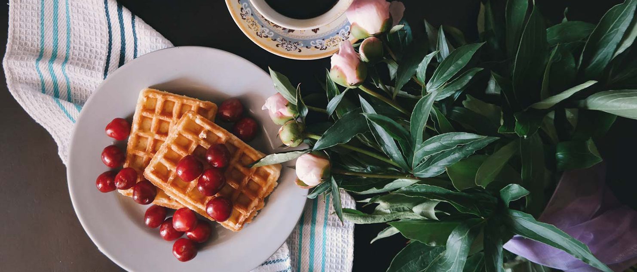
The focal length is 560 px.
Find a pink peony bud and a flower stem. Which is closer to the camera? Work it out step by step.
Pink peony bud: at (347, 66), depth ≈ 55.4 cm
Flower stem: at (359, 150), depth ≈ 61.4 cm
Comparison: 55.4 < 61.4
Closer: pink peony bud
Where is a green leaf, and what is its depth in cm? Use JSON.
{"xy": [531, 60], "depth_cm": 54.2}
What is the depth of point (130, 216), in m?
0.92
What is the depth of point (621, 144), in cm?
72.3
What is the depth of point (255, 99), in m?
0.90
